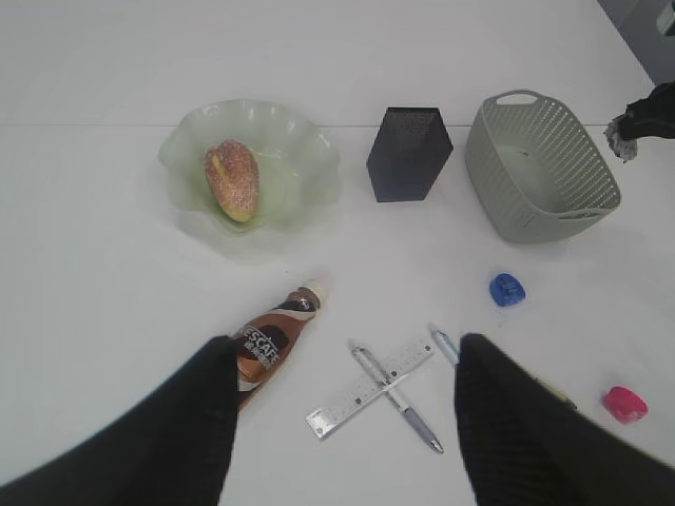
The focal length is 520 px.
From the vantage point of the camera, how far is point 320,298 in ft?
1.877

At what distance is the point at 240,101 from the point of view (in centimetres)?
68.2

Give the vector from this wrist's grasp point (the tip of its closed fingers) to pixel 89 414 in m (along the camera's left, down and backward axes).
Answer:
(0.241, 0.139, -0.379)

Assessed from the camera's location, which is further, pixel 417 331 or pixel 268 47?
pixel 268 47

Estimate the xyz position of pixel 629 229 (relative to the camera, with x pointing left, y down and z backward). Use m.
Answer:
(-0.430, -0.010, -0.776)

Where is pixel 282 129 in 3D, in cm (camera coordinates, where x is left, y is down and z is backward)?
(7.6, -14.4, -69.9)

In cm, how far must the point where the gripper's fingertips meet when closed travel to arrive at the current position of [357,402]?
45.9

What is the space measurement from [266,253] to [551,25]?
0.773 m

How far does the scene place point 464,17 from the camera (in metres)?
0.984

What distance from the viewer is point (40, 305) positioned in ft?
1.788

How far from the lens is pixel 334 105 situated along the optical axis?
0.792 meters

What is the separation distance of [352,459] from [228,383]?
461 mm

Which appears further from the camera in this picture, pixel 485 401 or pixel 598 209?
pixel 598 209

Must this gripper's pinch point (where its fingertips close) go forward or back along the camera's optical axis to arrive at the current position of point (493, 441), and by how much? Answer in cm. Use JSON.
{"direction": "back", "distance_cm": 2.5}

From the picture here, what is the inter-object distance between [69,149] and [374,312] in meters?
0.431

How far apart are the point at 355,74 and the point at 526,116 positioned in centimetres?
27.3

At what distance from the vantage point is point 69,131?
0.669 m

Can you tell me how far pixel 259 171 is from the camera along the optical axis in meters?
0.693

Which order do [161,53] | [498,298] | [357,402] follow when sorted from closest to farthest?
[357,402] → [498,298] → [161,53]

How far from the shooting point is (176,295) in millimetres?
580

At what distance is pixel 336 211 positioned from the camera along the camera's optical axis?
68.6 centimetres

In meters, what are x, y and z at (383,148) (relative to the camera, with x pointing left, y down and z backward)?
(-0.057, -0.114, -0.669)

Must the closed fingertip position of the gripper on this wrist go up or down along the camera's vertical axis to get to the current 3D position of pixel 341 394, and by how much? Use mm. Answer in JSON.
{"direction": "down", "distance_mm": 138}

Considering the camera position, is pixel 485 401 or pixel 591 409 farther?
pixel 591 409

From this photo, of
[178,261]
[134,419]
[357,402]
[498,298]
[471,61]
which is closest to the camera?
[134,419]

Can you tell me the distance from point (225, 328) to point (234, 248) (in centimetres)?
10.3

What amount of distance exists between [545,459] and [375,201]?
640 millimetres
